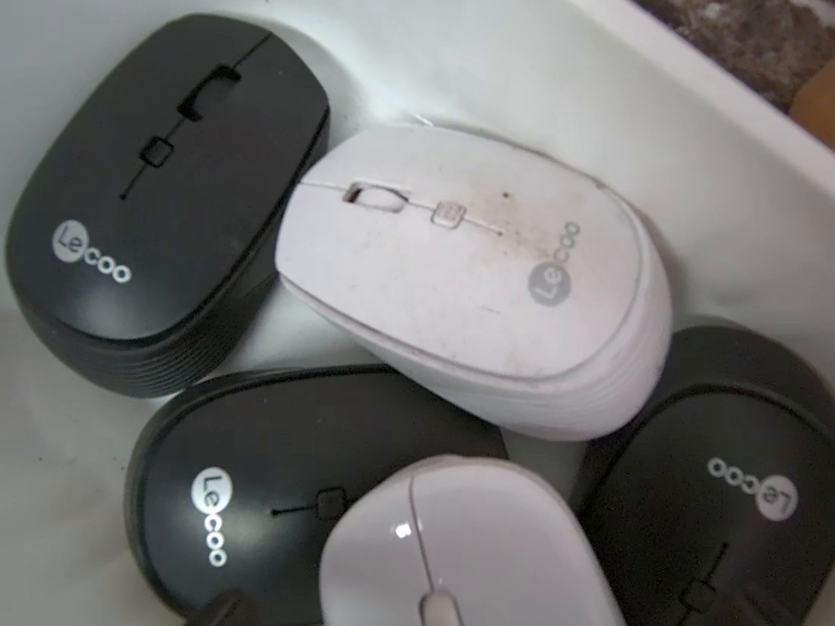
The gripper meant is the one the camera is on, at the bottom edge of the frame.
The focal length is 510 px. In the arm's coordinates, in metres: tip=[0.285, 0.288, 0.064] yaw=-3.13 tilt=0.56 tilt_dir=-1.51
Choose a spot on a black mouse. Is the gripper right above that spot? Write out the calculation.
Black mouse: pixel (149, 211)
Where the gripper would land: (483, 619)
Offset right in the image ~ -0.080 m
Offset up in the image ~ 0.078 m
Image right, in the arm's axes = (cos(yaw), sin(yaw)) = (cos(-3.13), sin(-3.13)) = (-1.000, -0.012)
Image up, in the arm's axes = (-sin(yaw), cos(yaw)) = (0.012, -1.000)
Move = offset right * image right + offset up * image up = -0.080 * (-1.000, -0.012) + 0.078 * (0.012, -1.000) = (0.081, -0.077) m
Target = tip + move = (0.285, 0.288) + (0.081, -0.077) = (0.366, 0.211) m
Length of the move = sqrt(0.081**2 + (-0.077)**2) = 0.112 m
Lined up (within 0.02 m)? 0.112 >= 0.02, so no
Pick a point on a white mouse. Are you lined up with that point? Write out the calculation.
White mouse: pixel (478, 259)
Where the gripper would land: (483, 619)
Offset right in the image ~ -0.001 m
Offset up in the image ~ 0.065 m
Image right, in the arm's axes = (cos(yaw), sin(yaw)) = (cos(-3.13), sin(-3.13)) = (-1.000, -0.012)
Image up, in the arm's axes = (-sin(yaw), cos(yaw)) = (0.012, -1.000)
Move = offset right * image right + offset up * image up = -0.001 * (-1.000, -0.012) + 0.065 * (0.012, -1.000) = (0.002, -0.065) m
Target = tip + move = (0.285, 0.288) + (0.002, -0.065) = (0.287, 0.223) m
Length of the move = sqrt(0.002**2 + (-0.065)**2) = 0.065 m
Lined up (within 0.02 m)? 0.065 >= 0.02, so no
